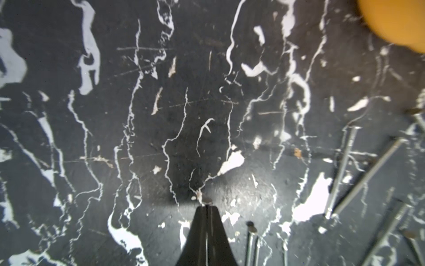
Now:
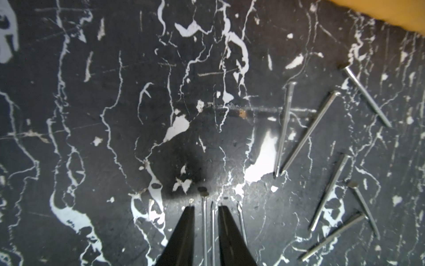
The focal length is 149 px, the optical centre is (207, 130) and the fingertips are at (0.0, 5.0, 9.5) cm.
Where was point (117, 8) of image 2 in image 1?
[189, 48]
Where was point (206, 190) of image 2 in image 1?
[253, 225]
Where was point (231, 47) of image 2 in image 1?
[294, 88]
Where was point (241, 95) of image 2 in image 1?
[298, 135]
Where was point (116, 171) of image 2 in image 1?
[169, 199]
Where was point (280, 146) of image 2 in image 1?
[334, 188]
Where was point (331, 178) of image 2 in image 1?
[384, 225]
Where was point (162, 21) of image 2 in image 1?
[230, 61]
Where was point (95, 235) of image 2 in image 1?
[143, 257]
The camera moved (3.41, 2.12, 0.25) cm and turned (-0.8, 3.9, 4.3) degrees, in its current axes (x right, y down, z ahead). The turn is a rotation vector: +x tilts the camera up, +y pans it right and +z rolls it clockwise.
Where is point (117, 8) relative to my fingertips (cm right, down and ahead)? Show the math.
In image 1: (189, 48)
Lens distortion: small
Corrected for the turn = (189, 48) rotated by (0.8, -3.9, -4.3) degrees = (172, 46)
Shift in x = 172 - 117 = 55 px
Pixels from centre = 172 - 207 = -35 px
Depth = (focal length * move right - pixels from centre * move ahead) / shift = (149 * 3.41 - (-35) * 0.25) / 55 = (508.09 - (-8.75)) / 55 = 516.84 / 55 = 9.4 cm
Right of the camera ~ -5.7 cm
Down from the camera ~ -7.2 cm
Offset = (right, down, depth) - fingertips = (-5.7, -7.2, 9.4) - (0.0, 5.0, 9.5) = (-5.7, -12.2, -0.1) cm
Between the fingers? no
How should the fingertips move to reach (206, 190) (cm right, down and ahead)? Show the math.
In image 1: (253, 225)
Lens distortion: small
Corrected for the turn = (253, 225) rotated by (0.8, -3.9, -4.3) degrees = (248, 217)
Shift in x = 248 - 206 = 42 px
Pixels from centre = 248 - 207 = 41 px
Depth = (focal length * move right - pixels from centre * move ahead) / shift = (149 * 3.41 - 41 * 0.25) / 42 = (508.09 - 10.25) / 42 = 497.84 / 42 = 11.9 cm
Right of the camera ~ -0.1 cm
Down from the camera ~ 4.6 cm
Offset = (right, down, depth) - fingertips = (-0.1, 4.6, 11.9) - (0.0, 5.0, 9.5) = (-0.1, -0.4, 2.4) cm
Between the fingers? no
